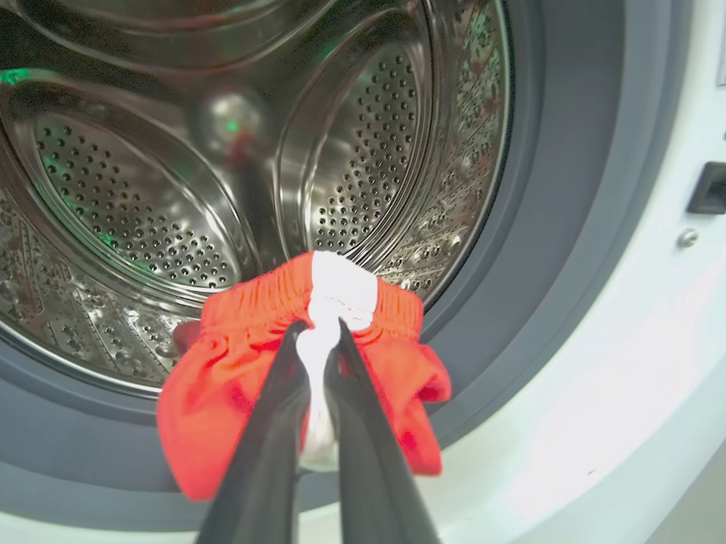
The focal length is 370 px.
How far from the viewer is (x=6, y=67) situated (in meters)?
0.295

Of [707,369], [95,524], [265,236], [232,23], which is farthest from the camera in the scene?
[265,236]

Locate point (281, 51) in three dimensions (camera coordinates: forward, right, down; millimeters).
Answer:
(357, -81, -222)

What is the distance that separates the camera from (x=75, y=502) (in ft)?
0.445

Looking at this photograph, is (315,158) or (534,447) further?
(315,158)

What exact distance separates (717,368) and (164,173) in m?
0.466

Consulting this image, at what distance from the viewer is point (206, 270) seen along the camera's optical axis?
440 mm

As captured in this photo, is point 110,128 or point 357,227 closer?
point 110,128

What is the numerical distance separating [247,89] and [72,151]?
0.649 feet

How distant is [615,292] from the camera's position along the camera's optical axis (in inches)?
6.63

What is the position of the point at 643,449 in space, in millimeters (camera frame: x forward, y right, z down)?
(202, 147, 93)

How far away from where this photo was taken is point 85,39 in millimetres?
316

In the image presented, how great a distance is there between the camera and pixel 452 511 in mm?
209

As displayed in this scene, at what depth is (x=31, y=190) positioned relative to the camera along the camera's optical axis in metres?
0.345

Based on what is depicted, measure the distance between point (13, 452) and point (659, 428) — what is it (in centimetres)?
29.5

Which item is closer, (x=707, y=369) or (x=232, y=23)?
(x=707, y=369)

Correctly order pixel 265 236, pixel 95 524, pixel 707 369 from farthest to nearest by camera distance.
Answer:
pixel 265 236
pixel 707 369
pixel 95 524

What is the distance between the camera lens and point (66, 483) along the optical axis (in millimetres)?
134

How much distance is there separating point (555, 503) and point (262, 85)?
1.350 feet

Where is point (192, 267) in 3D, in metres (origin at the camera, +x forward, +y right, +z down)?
(0.434, -0.208, -0.004)

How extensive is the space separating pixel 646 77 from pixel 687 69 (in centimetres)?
2.0

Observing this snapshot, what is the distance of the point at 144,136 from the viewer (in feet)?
1.206

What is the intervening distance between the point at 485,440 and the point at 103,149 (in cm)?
43.4
